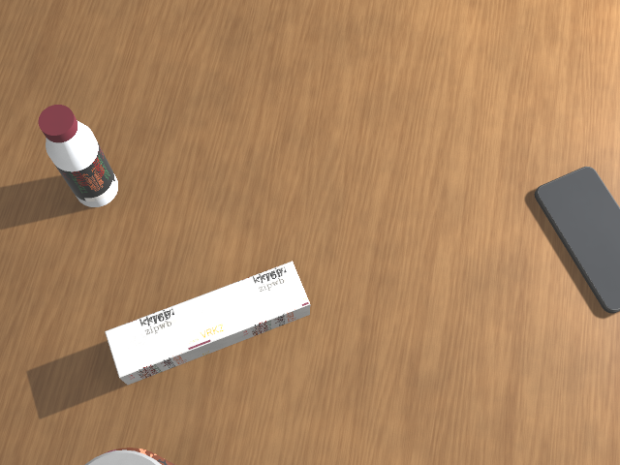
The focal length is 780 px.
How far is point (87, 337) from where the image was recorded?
2.403 ft

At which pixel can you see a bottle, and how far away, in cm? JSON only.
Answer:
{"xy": [77, 156], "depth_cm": 68.7}

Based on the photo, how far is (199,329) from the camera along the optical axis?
0.698 metres

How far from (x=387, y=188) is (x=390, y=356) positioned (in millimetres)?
172

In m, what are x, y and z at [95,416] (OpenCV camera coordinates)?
(-0.194, 0.166, 0.706)

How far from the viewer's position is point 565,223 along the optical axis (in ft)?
2.521

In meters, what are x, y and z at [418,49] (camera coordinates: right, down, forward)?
(0.119, -0.199, 0.850)

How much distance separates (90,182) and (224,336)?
0.193m

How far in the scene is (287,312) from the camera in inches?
27.75

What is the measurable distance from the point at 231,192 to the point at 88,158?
15.1 cm

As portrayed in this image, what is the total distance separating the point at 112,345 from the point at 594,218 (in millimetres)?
476

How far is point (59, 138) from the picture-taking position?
659 mm

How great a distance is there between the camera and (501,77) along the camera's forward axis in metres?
0.838

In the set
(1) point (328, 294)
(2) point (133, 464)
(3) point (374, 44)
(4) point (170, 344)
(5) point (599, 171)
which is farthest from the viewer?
(3) point (374, 44)

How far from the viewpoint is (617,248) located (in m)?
0.759

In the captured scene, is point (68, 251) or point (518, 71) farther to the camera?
point (518, 71)

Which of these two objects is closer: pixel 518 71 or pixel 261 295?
pixel 261 295

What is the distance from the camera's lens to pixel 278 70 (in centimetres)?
84.0
